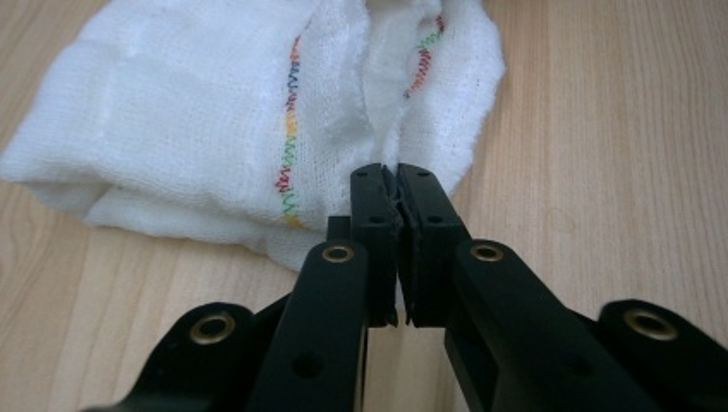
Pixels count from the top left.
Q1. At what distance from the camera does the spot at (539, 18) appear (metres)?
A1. 0.159m

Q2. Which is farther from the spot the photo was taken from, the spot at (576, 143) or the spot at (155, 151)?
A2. the spot at (576, 143)

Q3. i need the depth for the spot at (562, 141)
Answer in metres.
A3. 0.135m

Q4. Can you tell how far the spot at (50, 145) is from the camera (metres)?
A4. 0.114m

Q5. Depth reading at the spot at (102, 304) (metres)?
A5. 0.128m

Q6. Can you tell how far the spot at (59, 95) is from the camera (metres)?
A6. 0.117m

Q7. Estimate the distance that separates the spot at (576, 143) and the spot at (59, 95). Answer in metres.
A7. 0.175m

